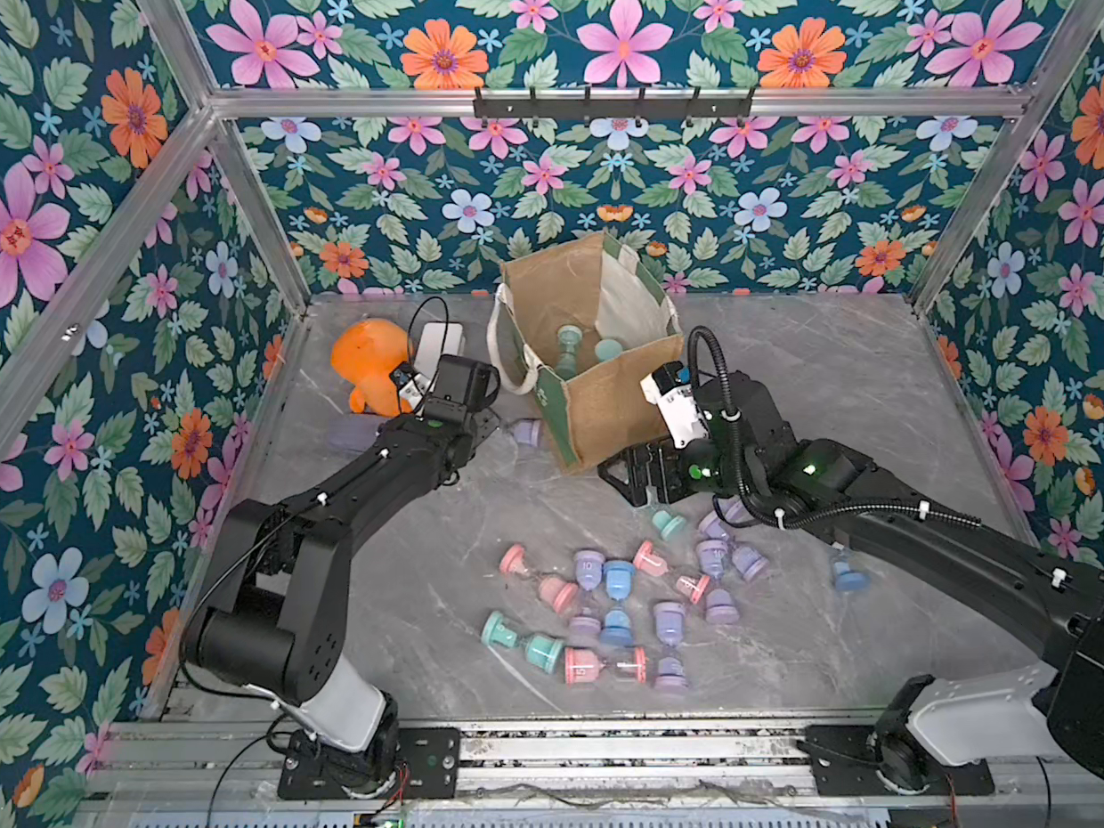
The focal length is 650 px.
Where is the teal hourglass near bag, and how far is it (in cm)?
(569, 335), 112.3 cm
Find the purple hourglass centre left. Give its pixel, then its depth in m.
(588, 563), 0.871 m
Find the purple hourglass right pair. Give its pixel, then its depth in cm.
(748, 563), 87.7 cm
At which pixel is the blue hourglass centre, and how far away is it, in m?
(618, 574), 0.877 m
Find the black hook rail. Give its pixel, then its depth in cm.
(720, 108), 93.5 cm
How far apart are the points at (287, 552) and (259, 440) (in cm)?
66.5
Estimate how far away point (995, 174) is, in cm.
103.1
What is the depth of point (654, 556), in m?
0.899
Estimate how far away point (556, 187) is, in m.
1.081
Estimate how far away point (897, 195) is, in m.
1.103
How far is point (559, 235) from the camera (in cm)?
115.9
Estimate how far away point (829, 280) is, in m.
1.245
